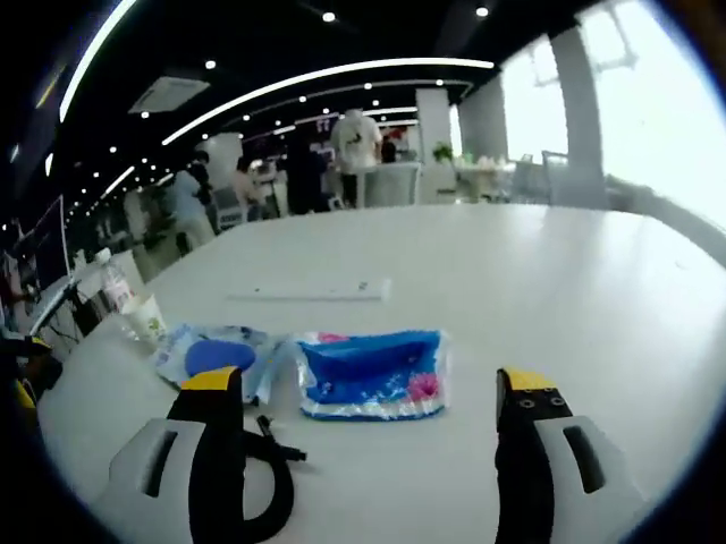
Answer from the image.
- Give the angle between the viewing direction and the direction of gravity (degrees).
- ~63°
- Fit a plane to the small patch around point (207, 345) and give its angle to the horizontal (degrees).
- ~6°
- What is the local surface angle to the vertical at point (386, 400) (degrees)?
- ~74°
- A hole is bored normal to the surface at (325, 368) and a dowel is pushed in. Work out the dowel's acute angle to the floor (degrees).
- ~20°
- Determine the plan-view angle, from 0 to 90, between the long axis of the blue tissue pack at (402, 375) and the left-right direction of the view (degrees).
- ~4°
